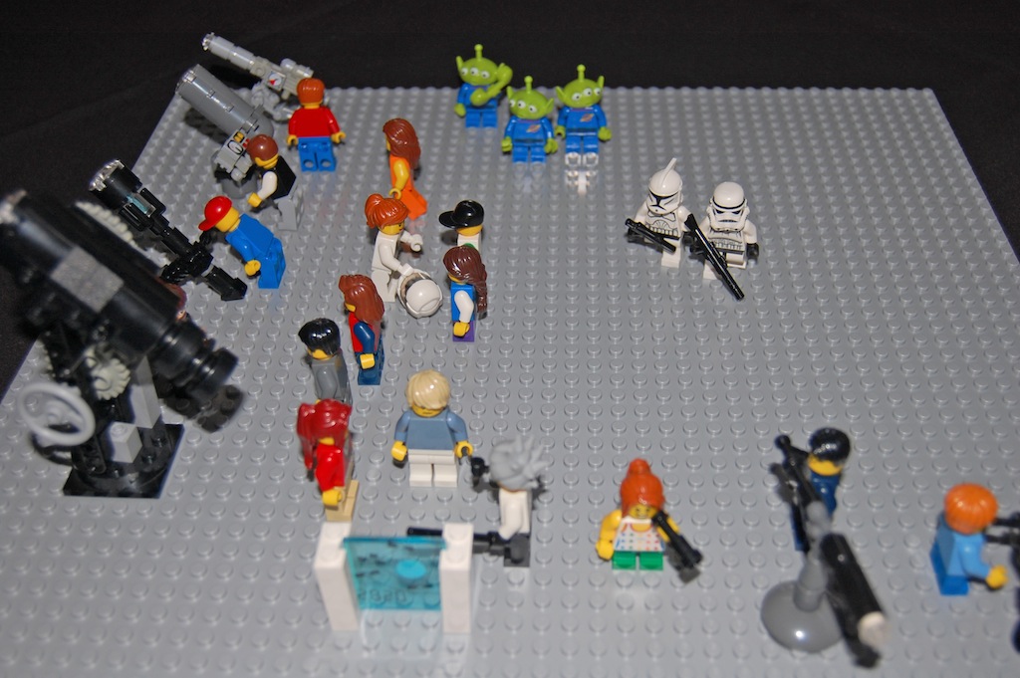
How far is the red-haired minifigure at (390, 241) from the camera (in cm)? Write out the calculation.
Opposite edges: (380, 194), (390, 302)
True size ≈ 4.2 cm
Size in pixels = √((390 - 380)² + (302 - 194)²) = 108 px
Focal length ≈ 1100 px
Depth = focal length · true size / size in pixels = 1100 · 4.2 / 108 = 42.8 cm
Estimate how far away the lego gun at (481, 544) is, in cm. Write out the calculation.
Opposite edges: (406, 534), (530, 547)
True size ≈ 3.7 cm
Size in pixels = √((530 - 406)² + (547 - 534)²) = 125 px
Depth = focal length · true size / size in pixels = 1100 · 3.7 / 125 = 32.6 cm
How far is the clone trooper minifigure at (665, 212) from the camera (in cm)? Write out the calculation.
Opposite edges: (675, 157), (671, 268)
True size ≈ 4.4 cm
Size in pixels = √((675 - 671)² + (268 - 157)²) = 111 px
Depth = focal length · true size / size in pixels = 1100 · 4.4 / 111 = 43.6 cm
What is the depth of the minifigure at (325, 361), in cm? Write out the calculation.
Opposite edges: (317, 317), (334, 400)
True size ≈ 2.8 cm
Size in pixels = √((334 - 317)² + (400 - 317)²) = 85 px
Depth = focal length · true size / size in pixels = 1100 · 2.8 / 85 = 36.2 cm
